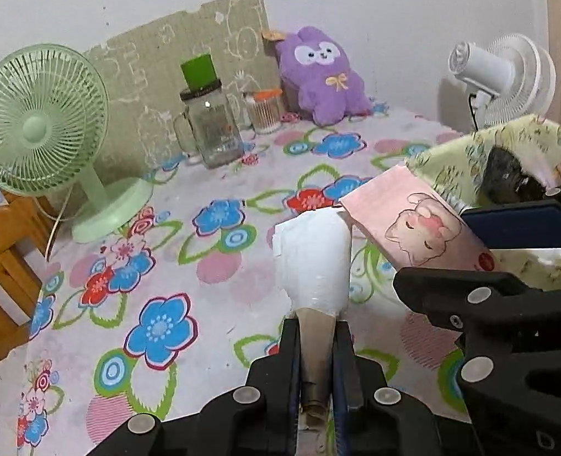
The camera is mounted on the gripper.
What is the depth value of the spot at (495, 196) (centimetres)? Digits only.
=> 23.3
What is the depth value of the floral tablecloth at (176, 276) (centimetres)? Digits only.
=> 37.0
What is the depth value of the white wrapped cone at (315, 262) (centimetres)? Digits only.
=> 12.7
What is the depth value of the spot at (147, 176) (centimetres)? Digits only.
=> 63.6
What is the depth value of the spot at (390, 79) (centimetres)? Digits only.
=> 75.9
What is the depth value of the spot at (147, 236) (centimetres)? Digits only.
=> 46.0
